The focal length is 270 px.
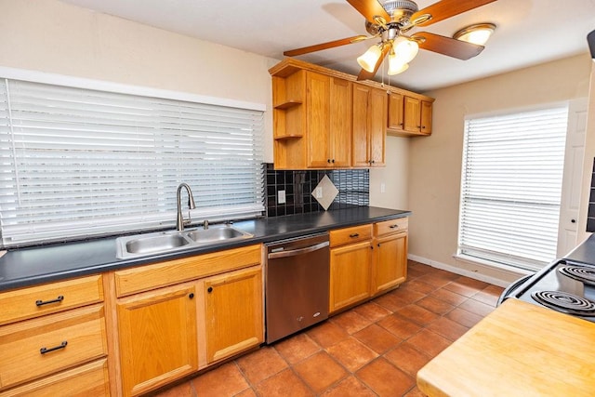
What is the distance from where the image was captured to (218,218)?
2.39 meters

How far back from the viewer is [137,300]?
151 centimetres

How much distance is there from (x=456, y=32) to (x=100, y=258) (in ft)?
9.27

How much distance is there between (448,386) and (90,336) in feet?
5.39

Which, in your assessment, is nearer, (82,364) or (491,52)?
(82,364)

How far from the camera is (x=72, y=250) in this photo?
1.62 m

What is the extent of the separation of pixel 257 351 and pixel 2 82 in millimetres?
2356

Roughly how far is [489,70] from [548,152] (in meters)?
1.02

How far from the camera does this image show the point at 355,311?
2582 millimetres

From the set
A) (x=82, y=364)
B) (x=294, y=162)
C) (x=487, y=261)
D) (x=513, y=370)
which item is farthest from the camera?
(x=487, y=261)

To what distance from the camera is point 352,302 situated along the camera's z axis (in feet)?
8.36

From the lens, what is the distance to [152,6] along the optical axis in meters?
1.74

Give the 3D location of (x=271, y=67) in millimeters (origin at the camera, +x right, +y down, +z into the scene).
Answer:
(-239, -1223, 2531)

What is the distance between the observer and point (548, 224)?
2752 millimetres

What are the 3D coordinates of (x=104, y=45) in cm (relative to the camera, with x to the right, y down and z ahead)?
(-129, -103, 182)

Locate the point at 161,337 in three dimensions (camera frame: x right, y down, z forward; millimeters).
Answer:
(-805, 824, 1604)

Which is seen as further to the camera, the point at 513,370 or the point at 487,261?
the point at 487,261

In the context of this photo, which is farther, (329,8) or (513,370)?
(329,8)

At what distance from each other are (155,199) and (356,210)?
206 cm

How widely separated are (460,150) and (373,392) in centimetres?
292

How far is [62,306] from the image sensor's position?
1.32m

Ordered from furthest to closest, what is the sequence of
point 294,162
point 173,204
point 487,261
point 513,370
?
point 487,261 > point 294,162 > point 173,204 > point 513,370

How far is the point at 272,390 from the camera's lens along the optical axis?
1.68 m
